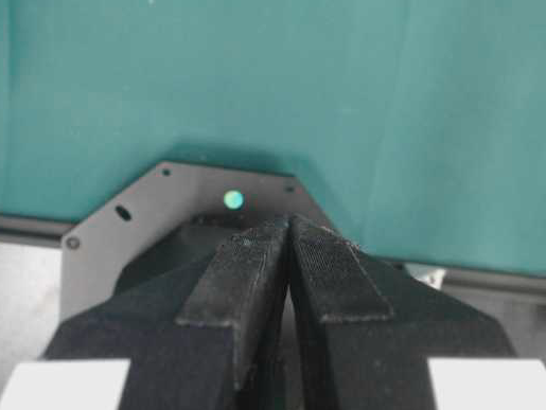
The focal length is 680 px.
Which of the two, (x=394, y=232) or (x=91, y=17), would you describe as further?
(x=394, y=232)

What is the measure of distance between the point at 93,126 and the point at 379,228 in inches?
8.00

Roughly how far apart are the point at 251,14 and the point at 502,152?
0.190 m

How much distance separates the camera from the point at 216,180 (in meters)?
0.439

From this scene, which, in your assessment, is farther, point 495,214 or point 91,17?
point 495,214

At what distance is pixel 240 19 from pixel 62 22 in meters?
0.109

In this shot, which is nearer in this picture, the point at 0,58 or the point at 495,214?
the point at 0,58

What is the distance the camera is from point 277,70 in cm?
42.9

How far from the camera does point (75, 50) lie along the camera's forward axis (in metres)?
0.419

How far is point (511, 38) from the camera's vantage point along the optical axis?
1.405 ft

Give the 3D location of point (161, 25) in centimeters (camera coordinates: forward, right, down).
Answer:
(41.6, -6.9, -11.0)

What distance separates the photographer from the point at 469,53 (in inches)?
16.94

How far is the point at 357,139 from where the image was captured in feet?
1.464

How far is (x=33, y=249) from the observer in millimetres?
464

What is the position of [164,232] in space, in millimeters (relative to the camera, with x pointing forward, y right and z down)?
(448, -72, 18)

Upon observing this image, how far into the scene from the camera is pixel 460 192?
1.516 ft

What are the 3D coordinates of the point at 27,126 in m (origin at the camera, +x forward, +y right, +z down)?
(0.434, -0.158, -0.050)

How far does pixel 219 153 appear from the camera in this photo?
44.5cm

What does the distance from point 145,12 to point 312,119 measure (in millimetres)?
124

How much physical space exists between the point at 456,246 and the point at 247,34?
20.6 cm

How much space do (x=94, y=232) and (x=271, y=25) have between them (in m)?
0.177
